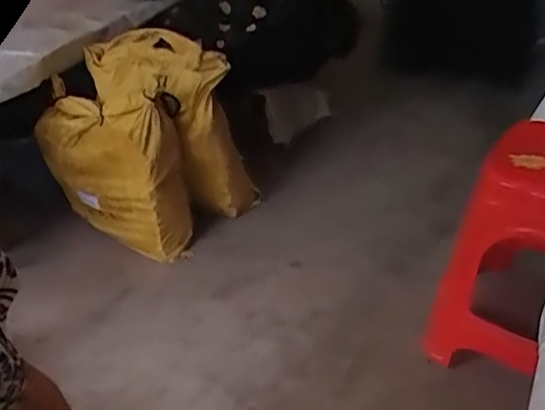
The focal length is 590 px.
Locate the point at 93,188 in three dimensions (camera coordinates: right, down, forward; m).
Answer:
(-0.482, -0.044, 1.581)

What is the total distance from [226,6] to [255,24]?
11.1cm

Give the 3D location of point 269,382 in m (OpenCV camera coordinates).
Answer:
(-0.008, 0.404, 1.341)

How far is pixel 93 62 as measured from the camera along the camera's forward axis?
1.71m

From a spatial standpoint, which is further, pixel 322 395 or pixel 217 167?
pixel 217 167

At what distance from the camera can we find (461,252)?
1.25m

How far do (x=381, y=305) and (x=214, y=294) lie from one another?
46.1cm

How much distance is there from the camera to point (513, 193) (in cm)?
105.1

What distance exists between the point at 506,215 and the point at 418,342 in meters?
0.42

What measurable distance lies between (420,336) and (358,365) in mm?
158

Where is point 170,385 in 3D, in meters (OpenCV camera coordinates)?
(-0.242, 0.428, 1.386)

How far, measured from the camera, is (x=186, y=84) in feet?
5.26

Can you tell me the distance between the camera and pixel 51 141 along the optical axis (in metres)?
1.60

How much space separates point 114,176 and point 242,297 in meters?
0.47

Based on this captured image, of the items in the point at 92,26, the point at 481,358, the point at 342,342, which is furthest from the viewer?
the point at 92,26

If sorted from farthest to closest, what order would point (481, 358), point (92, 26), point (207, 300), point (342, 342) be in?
1. point (92, 26)
2. point (207, 300)
3. point (342, 342)
4. point (481, 358)

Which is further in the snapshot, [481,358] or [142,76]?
[142,76]

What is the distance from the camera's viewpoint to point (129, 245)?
1.69 meters

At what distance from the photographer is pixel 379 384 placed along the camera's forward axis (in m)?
1.34

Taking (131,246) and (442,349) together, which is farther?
(131,246)

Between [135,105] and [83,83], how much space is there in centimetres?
28.6

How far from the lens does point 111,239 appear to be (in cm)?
173.7

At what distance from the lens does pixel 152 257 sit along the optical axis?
168.8 cm
